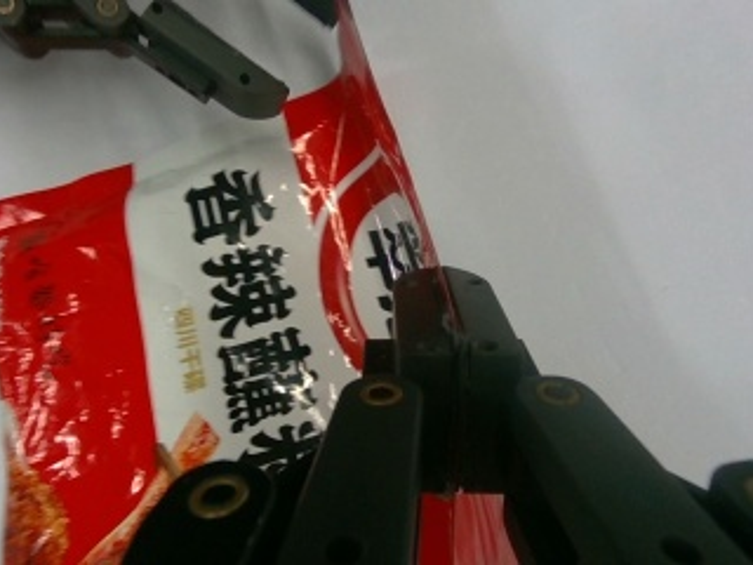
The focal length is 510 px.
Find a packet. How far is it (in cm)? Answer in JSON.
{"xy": [184, 276], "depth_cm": 15.8}
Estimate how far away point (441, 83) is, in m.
0.172
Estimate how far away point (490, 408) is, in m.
0.081
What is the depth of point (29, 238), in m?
0.169
